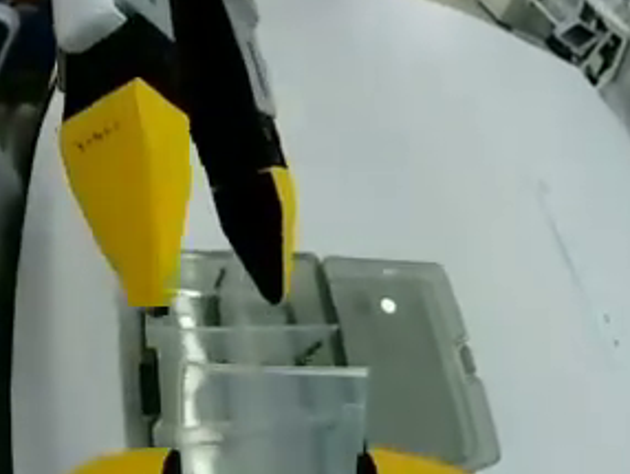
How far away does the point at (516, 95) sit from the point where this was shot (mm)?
739 millimeters, roughly.
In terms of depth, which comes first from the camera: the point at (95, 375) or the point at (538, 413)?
the point at (95, 375)
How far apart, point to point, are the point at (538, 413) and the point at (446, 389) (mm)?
Approximately 129 millimeters.
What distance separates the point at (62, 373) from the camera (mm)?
Roughly 242 millimeters.
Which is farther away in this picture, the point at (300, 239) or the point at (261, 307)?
The point at (300, 239) is farther.
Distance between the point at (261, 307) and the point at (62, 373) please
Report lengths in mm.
My estimate is 141 millimeters.
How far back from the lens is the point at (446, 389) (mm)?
It's about 319 millimeters away.
